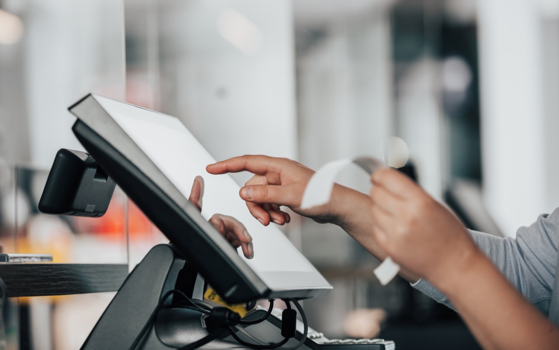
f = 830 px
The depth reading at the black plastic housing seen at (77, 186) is 93cm.
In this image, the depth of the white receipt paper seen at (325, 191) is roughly 75cm.
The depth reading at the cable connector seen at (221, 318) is 82cm.
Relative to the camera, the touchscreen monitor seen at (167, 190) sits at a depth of 79cm.
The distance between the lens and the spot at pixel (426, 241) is 73cm.
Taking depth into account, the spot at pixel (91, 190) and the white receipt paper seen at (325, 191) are 33cm apart.
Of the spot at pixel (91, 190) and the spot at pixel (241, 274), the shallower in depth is the spot at pixel (241, 274).
